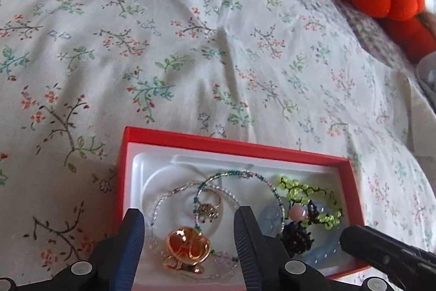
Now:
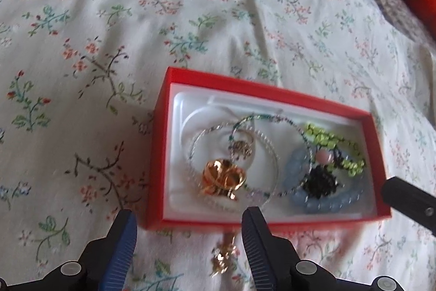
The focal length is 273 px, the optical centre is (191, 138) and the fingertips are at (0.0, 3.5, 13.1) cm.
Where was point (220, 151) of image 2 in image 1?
[184, 214]
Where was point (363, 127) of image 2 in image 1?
[340, 174]
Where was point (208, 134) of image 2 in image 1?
[171, 196]
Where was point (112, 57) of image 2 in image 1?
[71, 108]
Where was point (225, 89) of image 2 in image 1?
[188, 147]
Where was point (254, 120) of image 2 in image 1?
[222, 178]
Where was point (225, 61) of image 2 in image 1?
[192, 108]
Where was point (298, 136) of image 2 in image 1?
[270, 193]
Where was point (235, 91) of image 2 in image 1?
[199, 148]
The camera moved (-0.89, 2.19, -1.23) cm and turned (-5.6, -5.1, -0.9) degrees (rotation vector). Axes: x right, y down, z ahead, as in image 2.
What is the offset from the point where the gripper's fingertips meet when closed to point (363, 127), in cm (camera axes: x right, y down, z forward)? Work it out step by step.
Match in image 1: (340, 174)
Lens distortion: too large to triangulate
Depth ≈ 20.3 cm
Right of the camera ≈ 14.9 cm
Down from the camera ≈ -0.9 cm
Offset = (right, down, depth) − fingertips = (14.9, -0.9, 20.3) − (0.0, 3.5, 13.1) = (14.9, -4.4, 7.2) cm
If I closed now, would that point be between the fingertips? no
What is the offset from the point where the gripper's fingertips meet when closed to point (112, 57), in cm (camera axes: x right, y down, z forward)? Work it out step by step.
Match in image 1: (71, 108)
Lens distortion: too large to triangulate
Depth ≈ 21.0 cm
Right of the camera ≈ -6.5 cm
Down from the camera ≈ -6.6 cm
Offset = (right, down, depth) − fingertips = (-6.5, -6.6, 21.0) − (0.0, 3.5, 13.1) = (-6.5, -10.1, 7.9) cm
If I closed now, would that point be between the fingertips? no
